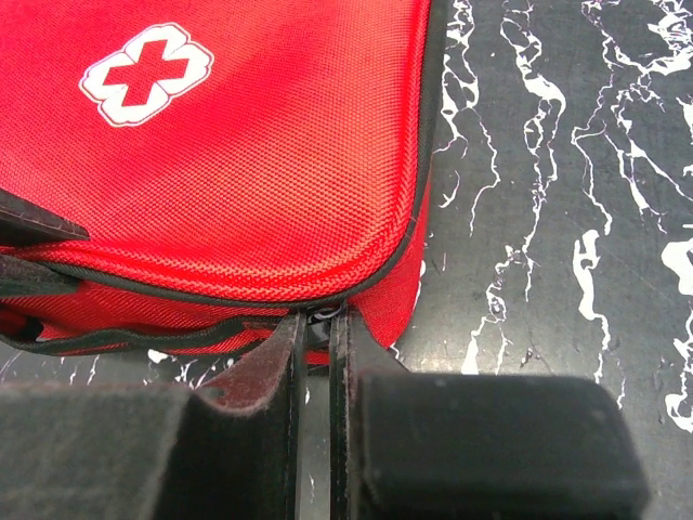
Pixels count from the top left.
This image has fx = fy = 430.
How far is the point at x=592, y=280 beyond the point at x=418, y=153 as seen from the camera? The point at x=592, y=280 is 9.4 cm farther back.
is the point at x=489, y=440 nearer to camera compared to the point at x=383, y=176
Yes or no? Yes
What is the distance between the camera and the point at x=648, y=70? The depth is 27.3 cm.
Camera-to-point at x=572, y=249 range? Roughly 24.1 cm from the viewpoint.
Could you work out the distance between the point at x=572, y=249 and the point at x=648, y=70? Just about 13.8 cm.
